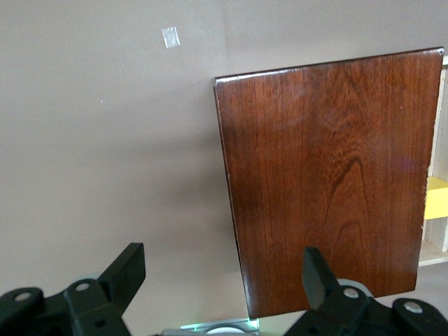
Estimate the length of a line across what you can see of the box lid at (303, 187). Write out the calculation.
Real size ≈ 25.4 cm
Edges: (230, 198), (427, 171)
Size in the image = √((427 − 230)² + (198 − 171)²) = 199 px
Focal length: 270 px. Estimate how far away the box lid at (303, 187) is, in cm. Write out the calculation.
Distance = focal length × real size ÷ size in the image = 270 × 25.4 ÷ 199 = 34.5 cm
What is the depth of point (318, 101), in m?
0.304
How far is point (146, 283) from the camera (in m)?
0.608
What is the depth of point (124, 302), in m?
0.129
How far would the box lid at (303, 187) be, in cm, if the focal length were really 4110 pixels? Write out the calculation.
Distance = focal length × real size ÷ size in the image = 4110 × 25.4 ÷ 199 = 524.6 cm
